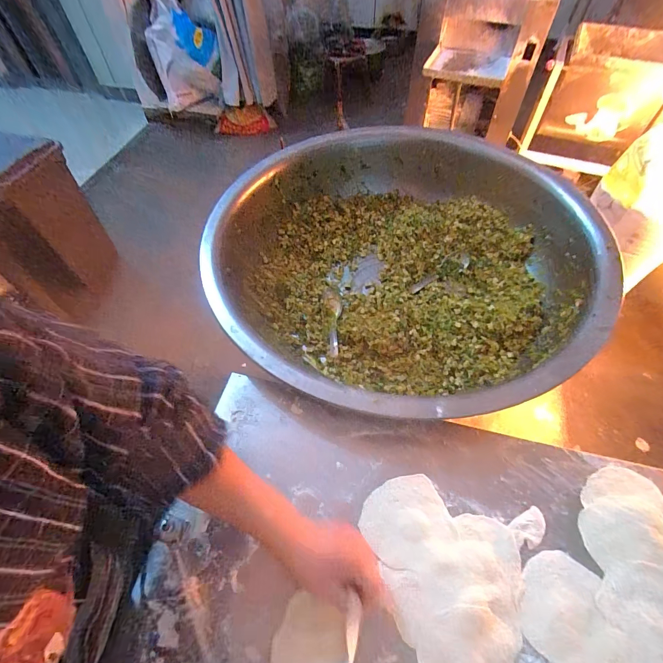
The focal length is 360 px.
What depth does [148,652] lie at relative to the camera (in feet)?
1.212

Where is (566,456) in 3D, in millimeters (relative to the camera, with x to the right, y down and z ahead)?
(324, 172, 485)

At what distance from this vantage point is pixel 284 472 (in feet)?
1.548

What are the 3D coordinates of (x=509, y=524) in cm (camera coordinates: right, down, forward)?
(21.8, 23.6, 43.1)

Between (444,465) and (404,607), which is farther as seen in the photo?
(444,465)

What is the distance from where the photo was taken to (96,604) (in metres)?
0.349

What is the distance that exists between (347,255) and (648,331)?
1.531 meters

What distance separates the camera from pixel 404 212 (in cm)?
91.3

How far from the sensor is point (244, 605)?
391 mm

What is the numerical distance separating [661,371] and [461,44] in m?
1.698

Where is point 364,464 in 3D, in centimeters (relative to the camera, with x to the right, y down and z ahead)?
(4.5, 18.0, 47.6)

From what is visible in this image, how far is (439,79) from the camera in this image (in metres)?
1.597

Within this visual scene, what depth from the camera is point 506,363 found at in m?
0.663

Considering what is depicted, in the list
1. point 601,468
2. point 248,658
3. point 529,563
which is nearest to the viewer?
point 248,658

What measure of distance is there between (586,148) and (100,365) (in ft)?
7.331

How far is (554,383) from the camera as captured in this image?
19.14 inches

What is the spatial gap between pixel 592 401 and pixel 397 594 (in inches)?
63.13

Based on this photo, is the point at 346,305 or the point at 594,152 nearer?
the point at 346,305

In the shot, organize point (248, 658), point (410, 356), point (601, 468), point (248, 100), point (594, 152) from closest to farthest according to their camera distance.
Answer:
point (248, 658) → point (601, 468) → point (410, 356) → point (594, 152) → point (248, 100)

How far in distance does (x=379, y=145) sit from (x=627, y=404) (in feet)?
4.880

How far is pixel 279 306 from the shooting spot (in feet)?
2.564

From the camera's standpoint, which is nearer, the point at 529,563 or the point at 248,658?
the point at 248,658

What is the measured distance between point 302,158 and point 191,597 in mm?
843
